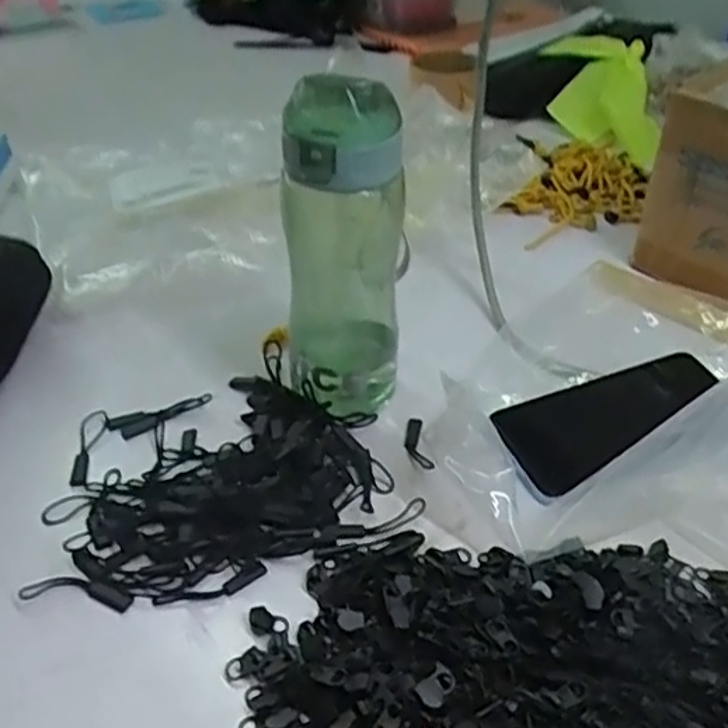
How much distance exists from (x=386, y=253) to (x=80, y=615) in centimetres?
27.4

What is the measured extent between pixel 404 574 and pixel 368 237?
213 millimetres

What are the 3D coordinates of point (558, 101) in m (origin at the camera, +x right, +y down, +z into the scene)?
(0.221, -0.298, 0.888)

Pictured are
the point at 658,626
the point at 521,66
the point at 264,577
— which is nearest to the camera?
the point at 658,626

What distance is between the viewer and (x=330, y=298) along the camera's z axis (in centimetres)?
51.5

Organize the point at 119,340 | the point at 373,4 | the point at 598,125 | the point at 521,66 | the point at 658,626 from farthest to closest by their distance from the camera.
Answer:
1. the point at 373,4
2. the point at 521,66
3. the point at 598,125
4. the point at 119,340
5. the point at 658,626

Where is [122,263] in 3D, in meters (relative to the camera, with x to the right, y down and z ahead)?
(-0.185, -0.078, 0.601)

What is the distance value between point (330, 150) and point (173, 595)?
0.245 m

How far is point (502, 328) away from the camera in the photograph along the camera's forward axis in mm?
566

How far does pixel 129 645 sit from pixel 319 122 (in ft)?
0.944

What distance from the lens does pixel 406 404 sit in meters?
0.533

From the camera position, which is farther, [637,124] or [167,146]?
[637,124]

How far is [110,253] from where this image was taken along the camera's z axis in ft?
1.981

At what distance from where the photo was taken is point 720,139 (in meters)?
0.547

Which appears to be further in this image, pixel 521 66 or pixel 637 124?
pixel 521 66

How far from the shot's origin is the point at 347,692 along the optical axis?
1.154 ft

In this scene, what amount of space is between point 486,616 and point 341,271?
233 millimetres

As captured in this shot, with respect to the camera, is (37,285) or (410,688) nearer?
(410,688)

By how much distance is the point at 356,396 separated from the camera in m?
0.511

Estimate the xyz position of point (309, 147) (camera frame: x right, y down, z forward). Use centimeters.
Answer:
(-2.8, -11.1, 40.2)

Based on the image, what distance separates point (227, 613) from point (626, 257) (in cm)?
48.3

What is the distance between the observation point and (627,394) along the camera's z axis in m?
0.541

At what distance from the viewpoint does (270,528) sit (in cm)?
43.2
